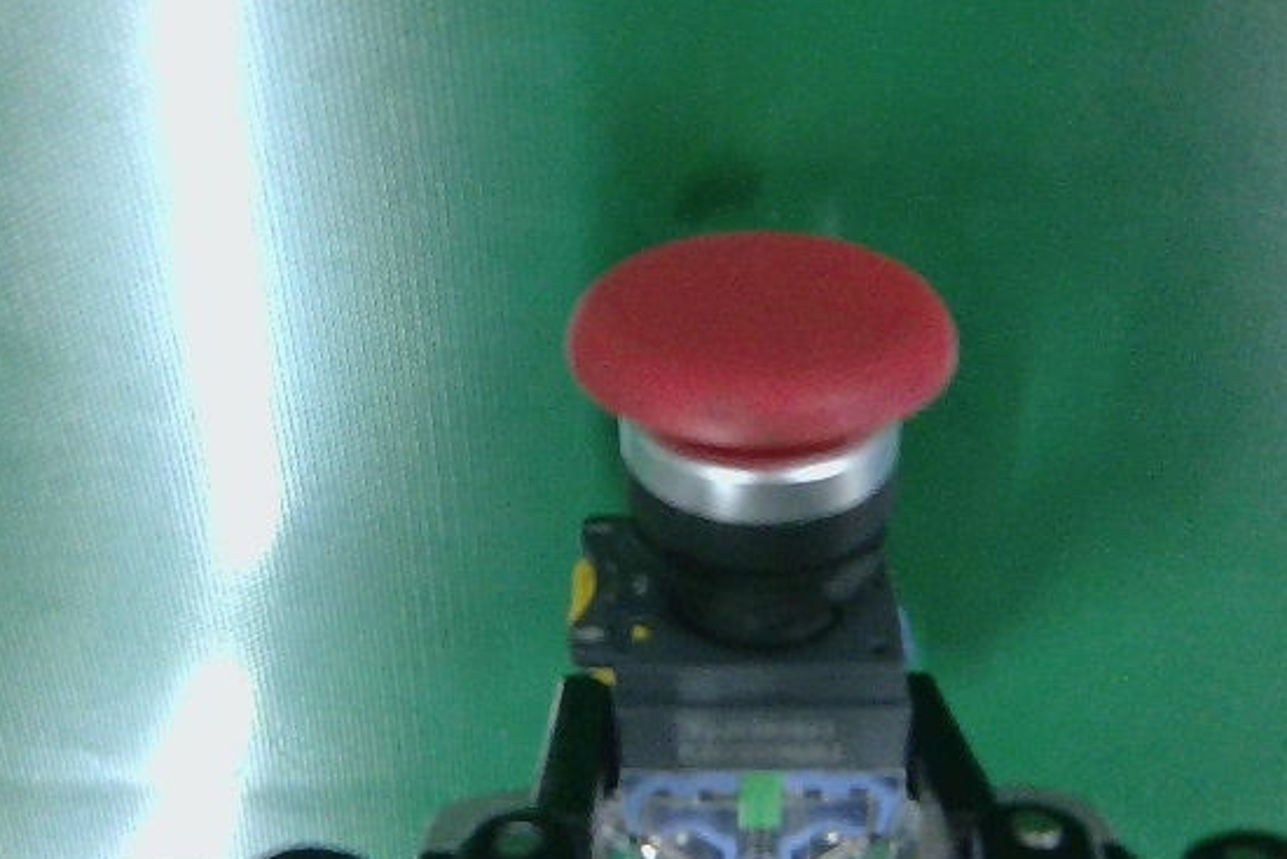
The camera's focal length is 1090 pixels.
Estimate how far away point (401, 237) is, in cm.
13.6
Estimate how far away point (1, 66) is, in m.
0.127
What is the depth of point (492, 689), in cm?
17.0
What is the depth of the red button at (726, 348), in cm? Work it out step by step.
True span ≈ 4.3 cm
Opposite edges: (569, 348), (955, 348)
Apparent span = 955 - 569 = 386 px
Depth = focal length × true span / apparent span = 1090 × 4.3 / 386 = 12.1 cm
